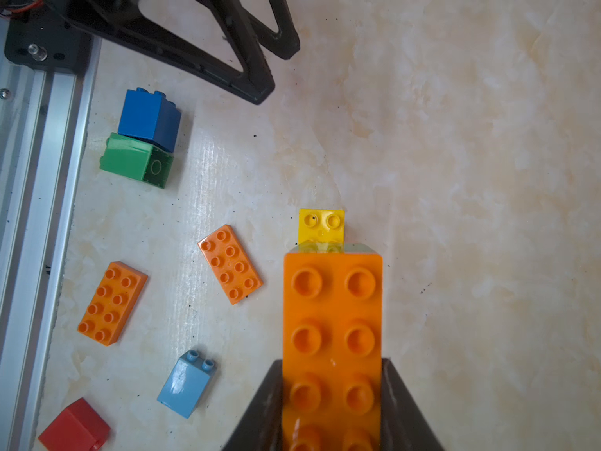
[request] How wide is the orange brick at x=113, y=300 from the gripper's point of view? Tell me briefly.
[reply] About 3 cm, judging by the image.
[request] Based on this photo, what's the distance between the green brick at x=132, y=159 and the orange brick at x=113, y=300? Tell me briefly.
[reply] Estimated: 12 cm.
